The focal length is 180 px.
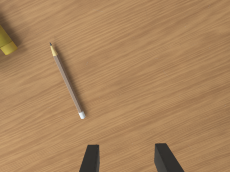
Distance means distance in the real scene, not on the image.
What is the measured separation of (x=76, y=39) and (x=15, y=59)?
8.2 cm

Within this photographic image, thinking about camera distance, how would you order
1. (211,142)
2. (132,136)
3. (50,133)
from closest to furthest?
(50,133) < (132,136) < (211,142)

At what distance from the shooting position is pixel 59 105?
0.275 metres

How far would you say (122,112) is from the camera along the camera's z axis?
0.966ft

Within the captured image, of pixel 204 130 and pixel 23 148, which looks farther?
pixel 204 130

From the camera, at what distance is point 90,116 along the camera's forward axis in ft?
0.954

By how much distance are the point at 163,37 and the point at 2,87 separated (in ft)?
0.746

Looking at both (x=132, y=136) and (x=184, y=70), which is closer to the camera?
(x=184, y=70)

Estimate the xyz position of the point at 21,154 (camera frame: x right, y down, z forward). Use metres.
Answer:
(-0.158, 0.116, 0.311)

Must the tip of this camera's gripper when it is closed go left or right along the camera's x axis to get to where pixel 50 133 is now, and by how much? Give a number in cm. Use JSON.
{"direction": "left", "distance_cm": 11.3}

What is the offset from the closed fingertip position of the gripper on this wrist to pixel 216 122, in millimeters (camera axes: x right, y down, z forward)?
(174, 18, 201)

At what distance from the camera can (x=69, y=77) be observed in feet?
0.835

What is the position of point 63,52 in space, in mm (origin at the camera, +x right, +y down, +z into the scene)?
(-67, -43, 238)

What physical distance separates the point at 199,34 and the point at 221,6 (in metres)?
0.040

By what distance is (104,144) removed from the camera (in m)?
0.323

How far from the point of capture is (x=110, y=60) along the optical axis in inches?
9.84

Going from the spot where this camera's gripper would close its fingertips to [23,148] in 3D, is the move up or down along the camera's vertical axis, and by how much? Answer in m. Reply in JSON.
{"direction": "down", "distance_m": 0.056}

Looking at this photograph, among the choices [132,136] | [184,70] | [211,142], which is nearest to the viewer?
[184,70]

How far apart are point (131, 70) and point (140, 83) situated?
0.086 feet

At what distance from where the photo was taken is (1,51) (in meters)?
0.228

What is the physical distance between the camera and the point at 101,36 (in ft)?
0.766

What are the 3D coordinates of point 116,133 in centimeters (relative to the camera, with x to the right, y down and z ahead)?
(0.3, 8.2, 31.4)

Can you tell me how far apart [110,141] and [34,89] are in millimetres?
154

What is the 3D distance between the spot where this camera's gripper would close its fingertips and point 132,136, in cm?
19.8

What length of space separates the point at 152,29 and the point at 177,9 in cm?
3.9

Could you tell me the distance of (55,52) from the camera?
0.230 metres
